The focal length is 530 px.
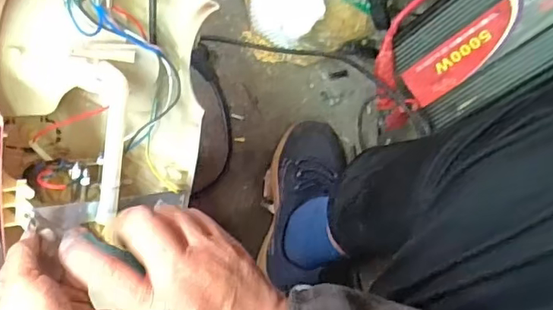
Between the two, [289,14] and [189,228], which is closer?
[189,228]

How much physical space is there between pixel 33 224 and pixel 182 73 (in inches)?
9.23

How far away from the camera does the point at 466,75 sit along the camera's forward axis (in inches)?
32.43

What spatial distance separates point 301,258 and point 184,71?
31.9 centimetres

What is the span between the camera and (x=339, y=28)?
0.90 m

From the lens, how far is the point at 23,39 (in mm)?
466

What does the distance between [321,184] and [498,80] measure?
0.27 metres

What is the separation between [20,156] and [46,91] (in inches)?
7.00

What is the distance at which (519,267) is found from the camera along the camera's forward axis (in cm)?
43.9

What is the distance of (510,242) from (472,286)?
4.6 cm

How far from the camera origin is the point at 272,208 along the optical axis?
2.839 feet

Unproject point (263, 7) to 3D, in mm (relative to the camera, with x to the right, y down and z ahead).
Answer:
(-29, -239, 899)

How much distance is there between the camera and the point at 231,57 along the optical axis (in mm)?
942

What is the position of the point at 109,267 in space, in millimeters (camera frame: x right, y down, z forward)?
(-97, 65, 289)

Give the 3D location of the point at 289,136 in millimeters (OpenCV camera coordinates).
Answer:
(12, -27, 869)

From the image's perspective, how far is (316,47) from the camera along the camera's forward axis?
2.981 feet

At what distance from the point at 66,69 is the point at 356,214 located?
1.157ft

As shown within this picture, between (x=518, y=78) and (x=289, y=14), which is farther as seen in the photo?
(x=289, y=14)

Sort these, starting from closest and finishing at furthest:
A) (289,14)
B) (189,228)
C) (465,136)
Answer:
(189,228) → (465,136) → (289,14)

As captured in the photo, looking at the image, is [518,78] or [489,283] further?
[518,78]

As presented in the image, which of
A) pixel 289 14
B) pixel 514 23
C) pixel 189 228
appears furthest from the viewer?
pixel 289 14

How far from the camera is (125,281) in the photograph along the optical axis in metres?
0.29

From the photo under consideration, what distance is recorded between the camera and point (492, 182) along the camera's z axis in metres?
0.45
